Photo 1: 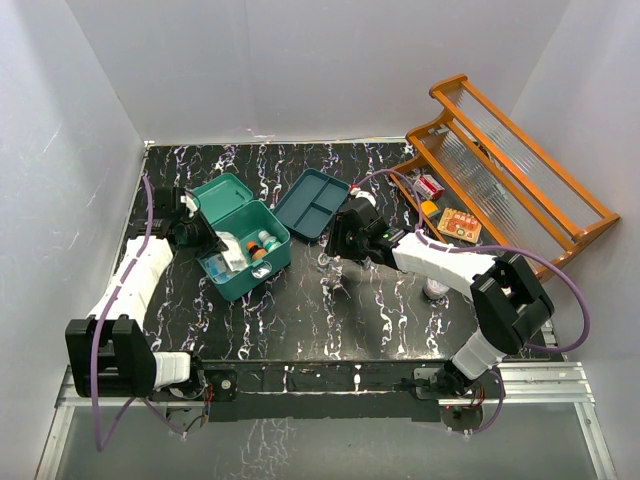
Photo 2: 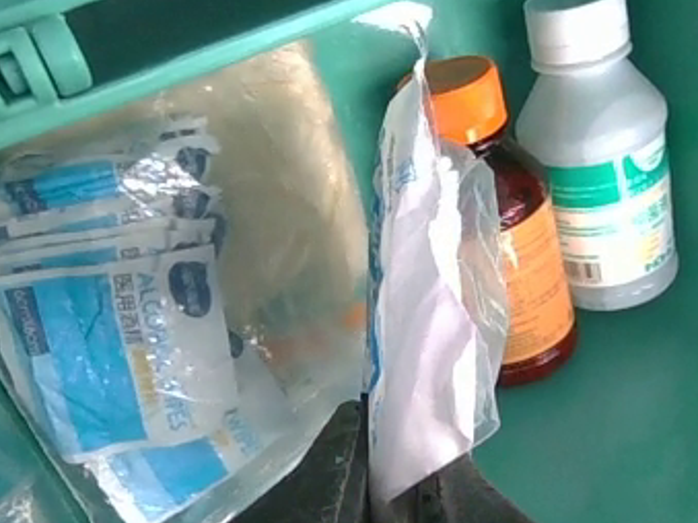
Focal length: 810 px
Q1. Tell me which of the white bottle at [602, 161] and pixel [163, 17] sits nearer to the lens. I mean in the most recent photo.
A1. pixel [163, 17]

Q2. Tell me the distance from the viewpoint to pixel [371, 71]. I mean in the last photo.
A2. 24.0 cm

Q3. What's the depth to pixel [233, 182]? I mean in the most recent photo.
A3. 18.9 cm

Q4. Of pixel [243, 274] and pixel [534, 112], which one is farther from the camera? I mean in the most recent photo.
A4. pixel [534, 112]

